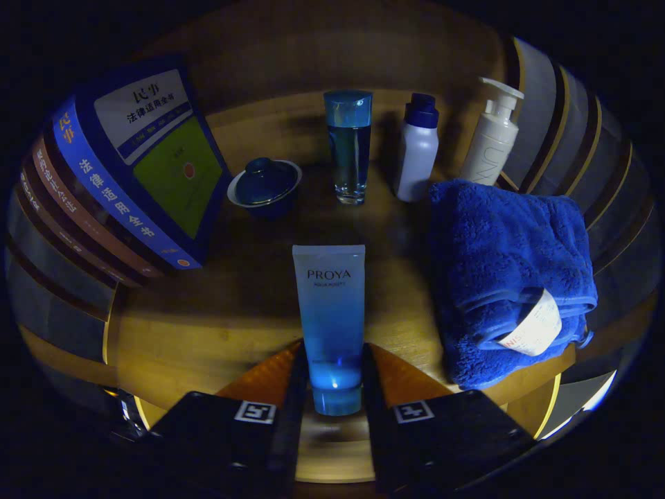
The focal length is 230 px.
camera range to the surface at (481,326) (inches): 4.3
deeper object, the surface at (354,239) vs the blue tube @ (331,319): surface at (354,239)
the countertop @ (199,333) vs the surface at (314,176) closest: countertop @ (199,333)
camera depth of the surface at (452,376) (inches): 5.0
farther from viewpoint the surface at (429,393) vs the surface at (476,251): surface at (476,251)
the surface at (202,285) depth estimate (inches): 8.4
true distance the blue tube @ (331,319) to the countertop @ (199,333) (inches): 6.4
